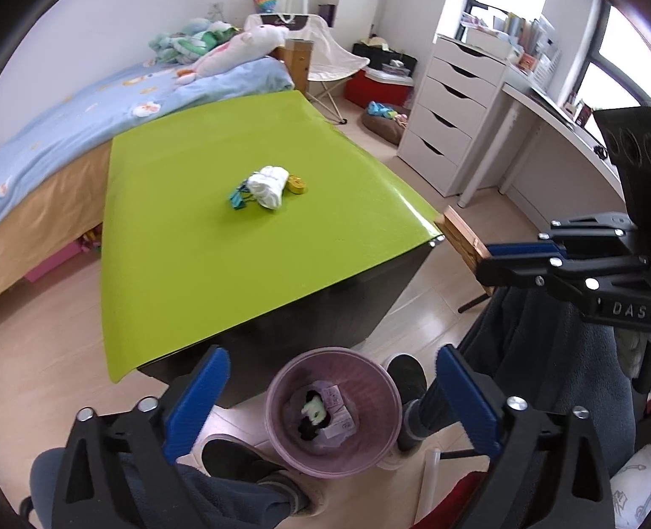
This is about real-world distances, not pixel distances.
Prompt: How far is it from the spot at pixel (523, 316) over to the spot at pixel (339, 469)? Tell me briefly.
Response: Somewhere around 13.1in.

Prompt: Please tell me whether the spot at pixel (522, 199) or the spot at pixel (523, 316) is farther from the camera. Answer in a sentence.
Response: The spot at pixel (522, 199) is deeper.

Prompt: Which is the more faraway one, the spot at pixel (448, 329) or the spot at pixel (465, 181)? Answer in a sentence.
Response: It's the spot at pixel (465, 181).

Prompt: Assess if the spot at pixel (539, 366) is at a larger distance from the camera than the spot at pixel (375, 333). True or false?
Response: false

